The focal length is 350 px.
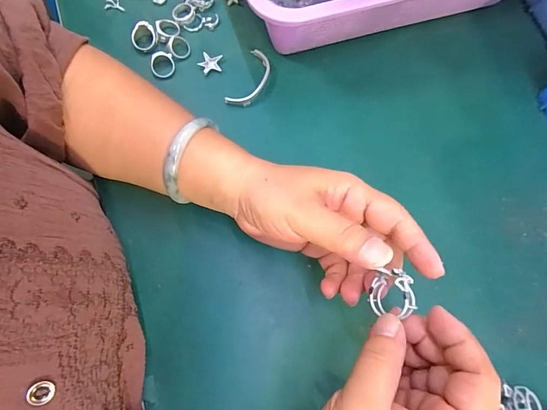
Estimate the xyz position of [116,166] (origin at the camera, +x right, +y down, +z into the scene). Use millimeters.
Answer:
(-124, -30, 268)

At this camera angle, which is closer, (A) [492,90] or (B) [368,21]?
(B) [368,21]

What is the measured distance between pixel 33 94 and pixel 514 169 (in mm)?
394

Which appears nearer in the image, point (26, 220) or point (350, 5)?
point (26, 220)

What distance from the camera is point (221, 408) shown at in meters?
0.27

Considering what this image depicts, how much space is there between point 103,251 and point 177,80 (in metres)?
0.20

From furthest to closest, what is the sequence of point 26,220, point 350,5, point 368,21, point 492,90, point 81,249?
point 492,90 > point 368,21 > point 350,5 > point 81,249 > point 26,220

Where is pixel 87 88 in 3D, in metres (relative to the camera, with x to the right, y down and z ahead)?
(-0.135, -0.085, 0.245)

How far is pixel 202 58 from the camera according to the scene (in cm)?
34.9

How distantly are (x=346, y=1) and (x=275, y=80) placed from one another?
0.310 feet

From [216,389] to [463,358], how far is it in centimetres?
17.5

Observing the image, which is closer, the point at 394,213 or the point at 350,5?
the point at 394,213

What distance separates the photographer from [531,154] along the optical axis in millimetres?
350

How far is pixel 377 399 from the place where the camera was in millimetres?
177

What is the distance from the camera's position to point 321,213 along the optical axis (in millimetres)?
210

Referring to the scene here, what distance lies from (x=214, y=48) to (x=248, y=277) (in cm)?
22.9

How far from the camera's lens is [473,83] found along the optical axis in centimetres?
36.9

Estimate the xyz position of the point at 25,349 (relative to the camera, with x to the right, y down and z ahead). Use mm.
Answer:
(-121, 71, 162)

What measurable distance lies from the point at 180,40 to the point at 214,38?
0.04 metres

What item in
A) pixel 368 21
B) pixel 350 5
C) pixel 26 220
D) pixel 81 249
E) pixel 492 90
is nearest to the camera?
pixel 26 220

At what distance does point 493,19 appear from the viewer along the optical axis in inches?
15.55

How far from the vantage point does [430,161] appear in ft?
1.11

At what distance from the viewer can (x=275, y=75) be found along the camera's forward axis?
35.1cm
